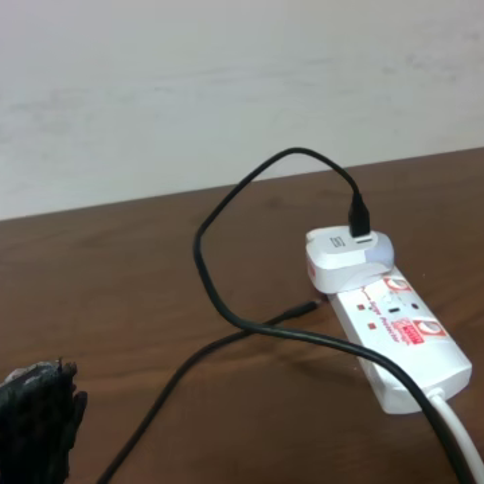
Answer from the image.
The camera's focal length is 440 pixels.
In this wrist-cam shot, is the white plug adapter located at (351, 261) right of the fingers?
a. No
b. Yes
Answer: b
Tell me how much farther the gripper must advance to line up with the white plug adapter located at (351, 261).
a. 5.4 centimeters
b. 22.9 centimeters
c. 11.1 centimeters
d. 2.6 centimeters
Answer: b
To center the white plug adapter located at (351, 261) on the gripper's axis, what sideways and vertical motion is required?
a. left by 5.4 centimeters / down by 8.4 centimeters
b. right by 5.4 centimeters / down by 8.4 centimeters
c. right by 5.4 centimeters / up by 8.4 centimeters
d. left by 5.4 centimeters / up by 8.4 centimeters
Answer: b
